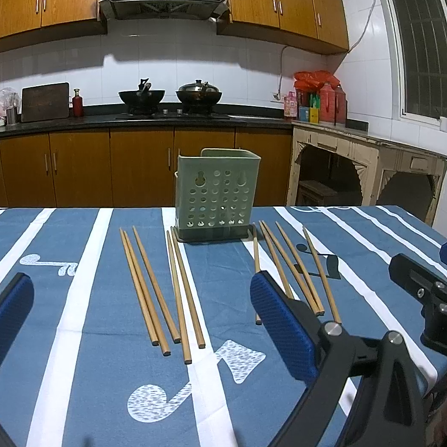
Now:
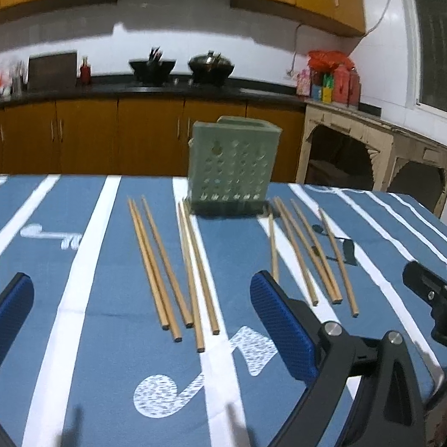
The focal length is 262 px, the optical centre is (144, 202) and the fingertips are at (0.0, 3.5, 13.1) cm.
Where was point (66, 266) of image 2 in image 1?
[63, 291]
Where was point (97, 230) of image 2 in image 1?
[91, 259]
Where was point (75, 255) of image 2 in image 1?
[71, 281]
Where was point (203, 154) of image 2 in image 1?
[187, 184]
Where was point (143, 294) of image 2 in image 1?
[134, 315]
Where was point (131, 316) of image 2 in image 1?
[124, 334]
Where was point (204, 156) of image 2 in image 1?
[188, 187]
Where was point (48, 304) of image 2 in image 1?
[47, 325]
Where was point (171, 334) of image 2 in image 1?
[160, 349]
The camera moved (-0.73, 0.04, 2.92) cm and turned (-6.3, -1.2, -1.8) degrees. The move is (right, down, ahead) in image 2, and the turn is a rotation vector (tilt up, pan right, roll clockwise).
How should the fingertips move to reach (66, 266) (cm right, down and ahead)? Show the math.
Match in image 1: (63, 291)
Lens distortion: too large to triangulate
Depth by eye: about 29.4 cm
Right of the camera: about -9.2 cm
Down from the camera: about 7.6 cm
Offset = (right, down, depth) - fingertips = (-9.2, 7.6, 29.4) - (0.0, 3.5, 13.1) = (-9.2, 4.1, 16.3) cm
Would closing now pinch that exact spot? no
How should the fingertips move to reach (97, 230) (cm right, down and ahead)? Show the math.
Match in image 1: (91, 259)
Lens distortion: small
With the camera's turn undone = (91, 259) rotated by (6.3, 1.2, 1.8) degrees = (96, 228)
Parallax in y = 228 - 230 = -2 px, too small to triangulate
Depth by eye: about 36.5 cm
Right of the camera: about -6.7 cm
Down from the camera: about 3.9 cm
Offset = (right, down, depth) - fingertips = (-6.7, 3.9, 36.5) - (0.0, 3.5, 13.1) = (-6.7, 0.4, 23.4) cm
Would closing now pinch that exact spot? no
